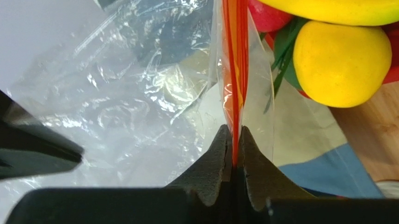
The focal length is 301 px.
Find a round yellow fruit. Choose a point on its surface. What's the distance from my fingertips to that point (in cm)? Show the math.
Where the fingertips would meet: pixel (235, 131), depth ≈ 14.9 cm
Round yellow fruit: pixel (340, 62), depth ≈ 22.2 cm
Forward = object depth - fingertip depth = 22.2 - 14.9 = 7.3 cm
Right of the fingertips ≈ 7.7 cm
Down from the fingertips ≈ -4.1 cm
Straight-line distance = sqrt(forward^2 + right^2 + down^2) = sqrt(7.3^2 + 7.7^2 + (-4.1)^2) = 11.4 cm
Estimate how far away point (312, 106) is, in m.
0.39
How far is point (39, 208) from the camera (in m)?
0.03
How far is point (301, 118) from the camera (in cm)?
39.1
